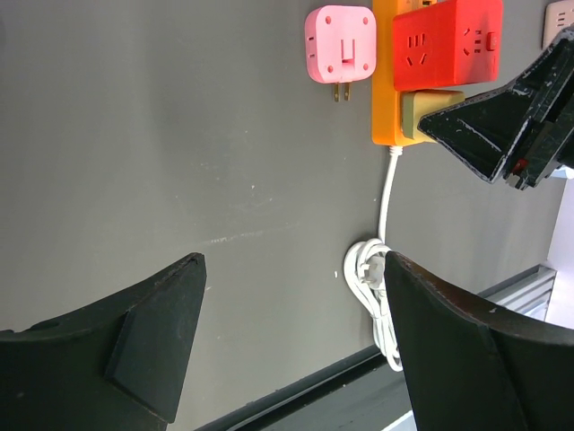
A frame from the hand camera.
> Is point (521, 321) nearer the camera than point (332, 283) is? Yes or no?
Yes
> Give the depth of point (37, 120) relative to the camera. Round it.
Around 20cm
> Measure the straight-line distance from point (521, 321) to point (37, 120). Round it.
Around 25cm
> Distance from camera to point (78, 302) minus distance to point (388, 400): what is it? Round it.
Around -25cm
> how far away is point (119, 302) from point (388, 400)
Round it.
Around 50cm
